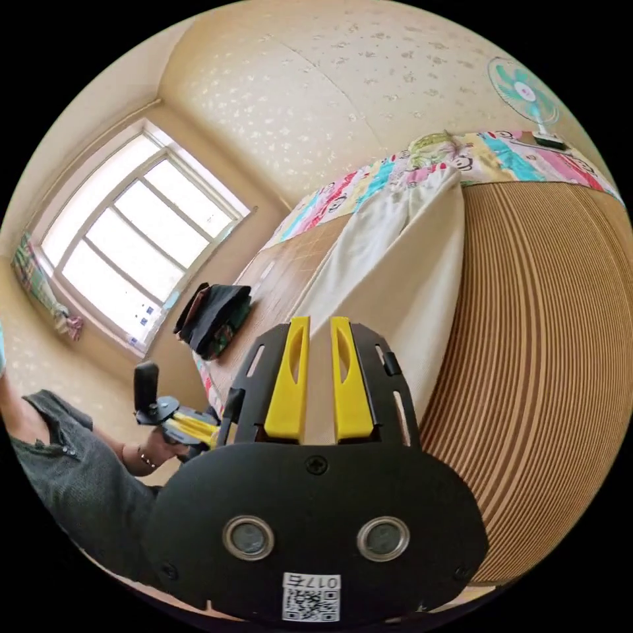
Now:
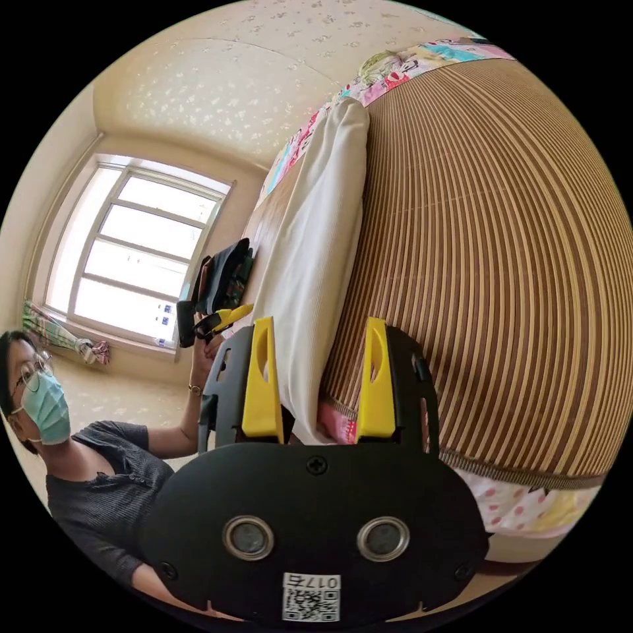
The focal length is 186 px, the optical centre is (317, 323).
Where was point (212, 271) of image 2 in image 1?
[206, 302]
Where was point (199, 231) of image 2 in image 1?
[206, 243]
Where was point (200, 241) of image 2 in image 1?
[203, 254]
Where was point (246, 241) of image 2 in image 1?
[248, 288]
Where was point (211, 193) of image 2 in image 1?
[230, 210]
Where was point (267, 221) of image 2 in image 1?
[275, 275]
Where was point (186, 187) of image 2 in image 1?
[208, 195]
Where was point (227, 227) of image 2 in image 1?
[233, 252]
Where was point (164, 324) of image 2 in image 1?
[142, 324]
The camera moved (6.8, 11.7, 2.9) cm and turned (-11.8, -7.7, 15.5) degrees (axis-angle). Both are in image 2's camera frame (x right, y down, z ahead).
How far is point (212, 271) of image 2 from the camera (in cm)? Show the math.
Match in image 1: (206, 302)
Lens distortion: too large to triangulate
Depth ~ 82.8 cm
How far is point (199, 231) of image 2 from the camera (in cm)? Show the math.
Match in image 1: (206, 243)
Lens distortion: too large to triangulate
Depth ~ 152.5 cm
